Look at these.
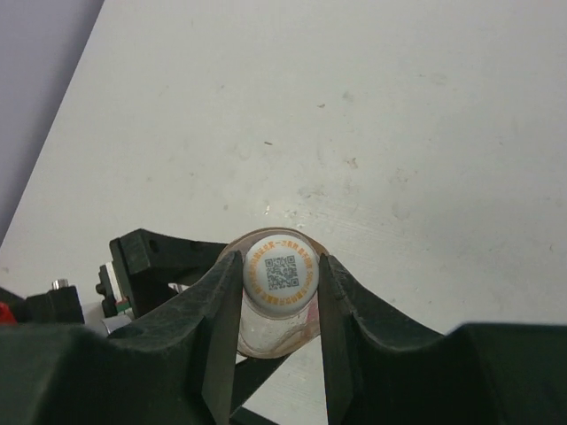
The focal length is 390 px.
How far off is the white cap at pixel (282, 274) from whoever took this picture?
About 14.5 centimetres.
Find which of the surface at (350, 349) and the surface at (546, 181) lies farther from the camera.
The surface at (546, 181).
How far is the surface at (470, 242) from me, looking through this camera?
About 46.5 centimetres.
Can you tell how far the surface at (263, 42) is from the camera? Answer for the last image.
About 58.9 centimetres.
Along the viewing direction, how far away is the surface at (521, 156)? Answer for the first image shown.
About 46.8 centimetres.
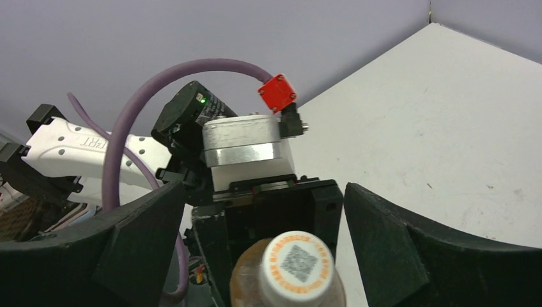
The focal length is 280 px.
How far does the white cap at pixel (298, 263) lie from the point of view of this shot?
About 11.0 centimetres.
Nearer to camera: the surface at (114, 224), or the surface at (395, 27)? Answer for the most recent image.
The surface at (114, 224).
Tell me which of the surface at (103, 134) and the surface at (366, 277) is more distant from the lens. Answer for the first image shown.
The surface at (103, 134).
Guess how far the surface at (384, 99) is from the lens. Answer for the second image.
About 68.9 centimetres.
